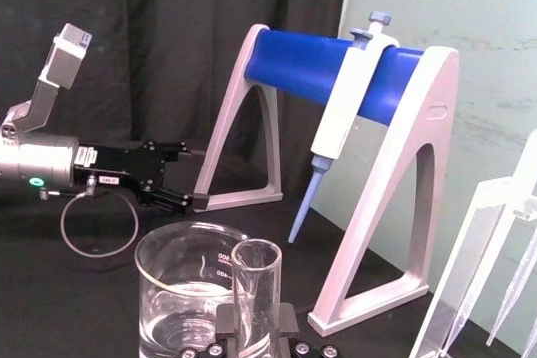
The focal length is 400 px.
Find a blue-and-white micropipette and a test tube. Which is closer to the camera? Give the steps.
Blue-and-white micropipette: at (364, 52), depth ≈ 35.8 cm
Test tube: at (256, 257), depth ≈ 13.3 cm
Compare the depths: 13.3 < 35.8
Closer to the camera: test tube
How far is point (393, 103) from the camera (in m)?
0.358
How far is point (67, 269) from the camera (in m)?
0.450
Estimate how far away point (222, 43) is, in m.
0.884
